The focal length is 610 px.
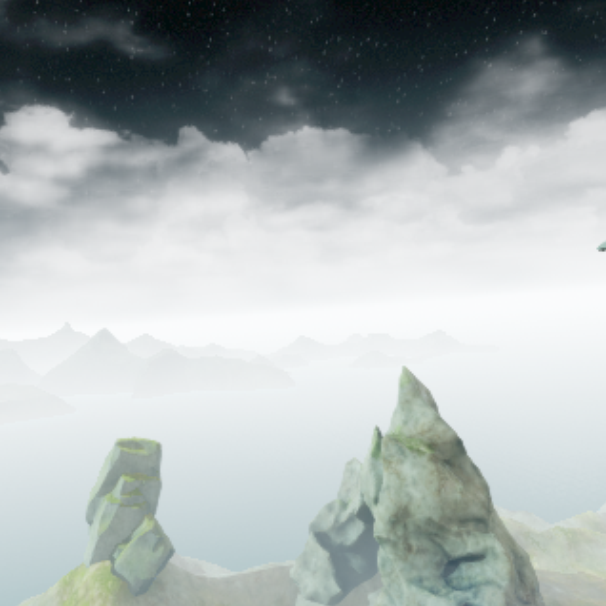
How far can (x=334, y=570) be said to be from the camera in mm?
83689

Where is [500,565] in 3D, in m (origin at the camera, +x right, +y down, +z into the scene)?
(19.64, 25.84, 67.05)

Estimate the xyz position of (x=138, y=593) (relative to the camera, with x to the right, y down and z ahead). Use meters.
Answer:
(-20.44, 34.34, 77.67)

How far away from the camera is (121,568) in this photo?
257 ft

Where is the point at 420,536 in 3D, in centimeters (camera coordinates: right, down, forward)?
(1199, 2394, 6898)

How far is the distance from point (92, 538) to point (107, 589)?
749cm

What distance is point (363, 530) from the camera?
277 feet

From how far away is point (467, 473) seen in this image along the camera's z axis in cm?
7149

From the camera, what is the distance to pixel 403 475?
70118mm

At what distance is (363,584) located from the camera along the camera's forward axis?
85.0 m

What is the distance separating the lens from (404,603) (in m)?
66.7

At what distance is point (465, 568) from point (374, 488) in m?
12.2

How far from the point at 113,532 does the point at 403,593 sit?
37.0 m

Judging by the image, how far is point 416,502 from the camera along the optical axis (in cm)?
6911

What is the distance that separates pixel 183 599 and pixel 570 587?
5033cm

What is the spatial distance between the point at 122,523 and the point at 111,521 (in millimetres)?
1509

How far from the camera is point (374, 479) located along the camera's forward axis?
247ft
